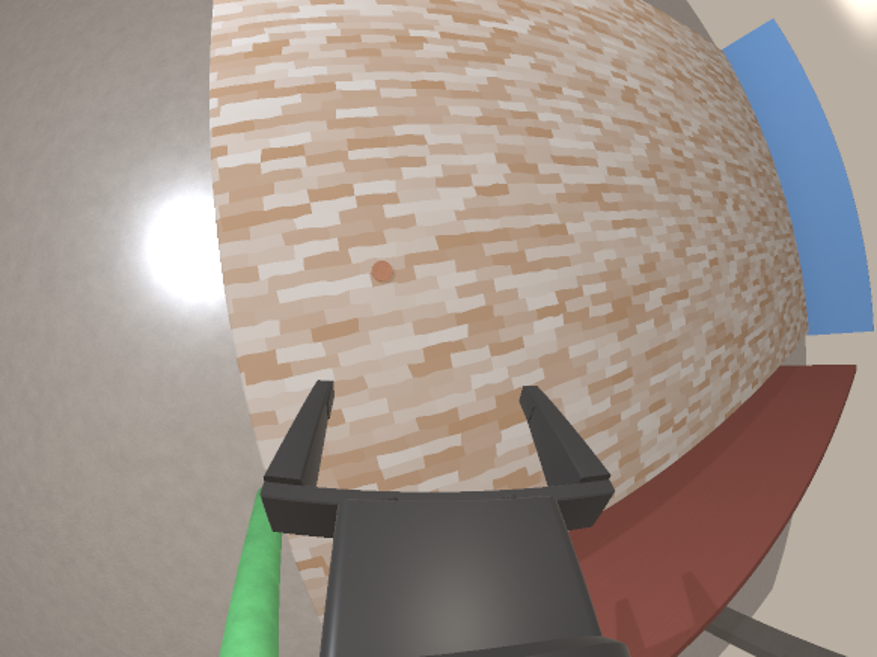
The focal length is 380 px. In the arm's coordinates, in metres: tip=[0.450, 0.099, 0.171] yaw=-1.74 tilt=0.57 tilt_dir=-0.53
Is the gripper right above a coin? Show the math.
Coin: at (381, 271)
Where the gripper would land: (356, 366)
Offset right in the image ≈ 0.022 m
Offset up in the image ≈ 0.097 m
Image right, in the arm's axes = (cos(yaw), sin(yaw)) = (cos(-1.74), sin(-1.74)) = (-0.168, -0.986)
Image up, in the arm's axes = (-sin(yaw), cos(yaw)) = (0.986, -0.168)
Move = offset right * image right + offset up * image up = 0.022 * (-0.168, -0.986) + 0.097 * (0.986, -0.168) = (0.092, -0.038) m
Goal = tip + move = (0.450, 0.099) + (0.092, -0.038) = (0.542, 0.061) m
Length of the move = sqrt(0.092^2 + (-0.038)^2) = 0.100 m
Lined up (within 0.02 m)? 0.100 >= 0.02, so no
